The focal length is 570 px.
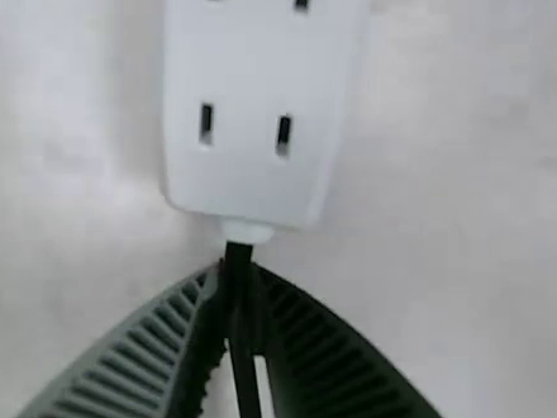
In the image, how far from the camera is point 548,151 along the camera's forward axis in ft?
0.398

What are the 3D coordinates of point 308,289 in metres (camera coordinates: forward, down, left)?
(0.140, 0.019, -0.007)

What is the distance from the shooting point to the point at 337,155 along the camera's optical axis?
11.9cm

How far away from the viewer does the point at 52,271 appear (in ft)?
0.434

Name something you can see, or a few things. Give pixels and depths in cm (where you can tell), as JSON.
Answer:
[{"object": "white table", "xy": [519, 252], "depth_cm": 13.7}, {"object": "white socket block", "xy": [258, 62], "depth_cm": 8.5}, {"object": "black cord", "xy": [241, 380]}]

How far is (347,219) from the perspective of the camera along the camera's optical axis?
129mm

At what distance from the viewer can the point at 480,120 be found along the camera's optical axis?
11.6cm

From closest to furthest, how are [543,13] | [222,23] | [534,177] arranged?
[222,23], [543,13], [534,177]

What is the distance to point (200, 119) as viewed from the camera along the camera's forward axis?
0.091 metres

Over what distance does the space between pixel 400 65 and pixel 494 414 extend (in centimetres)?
11.4

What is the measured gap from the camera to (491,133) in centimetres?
11.8

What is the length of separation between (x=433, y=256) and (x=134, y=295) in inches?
2.81

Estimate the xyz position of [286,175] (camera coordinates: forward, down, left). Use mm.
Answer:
(96, -6, -1)

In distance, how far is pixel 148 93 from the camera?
0.108 m

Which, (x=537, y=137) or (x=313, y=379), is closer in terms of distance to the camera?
(x=313, y=379)

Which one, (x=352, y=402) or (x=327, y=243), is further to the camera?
(x=327, y=243)

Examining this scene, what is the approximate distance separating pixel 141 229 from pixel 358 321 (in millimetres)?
60
